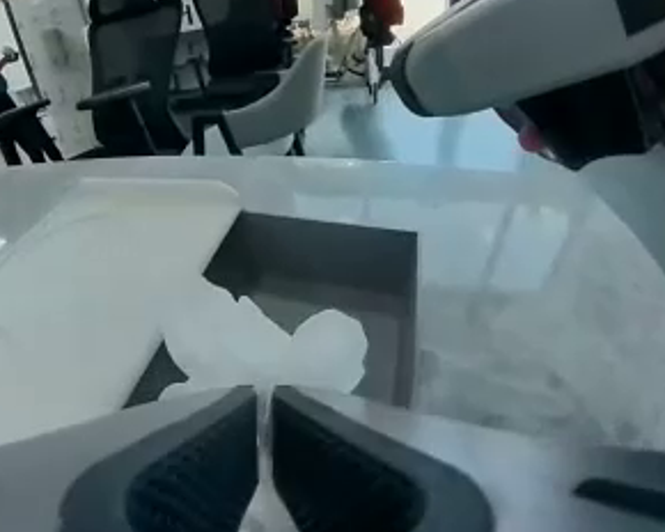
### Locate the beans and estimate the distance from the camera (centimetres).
I can't see the beans here.

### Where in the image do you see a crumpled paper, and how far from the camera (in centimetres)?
(267, 345), 13cm

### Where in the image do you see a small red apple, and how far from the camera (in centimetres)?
I can't find the small red apple in this picture.

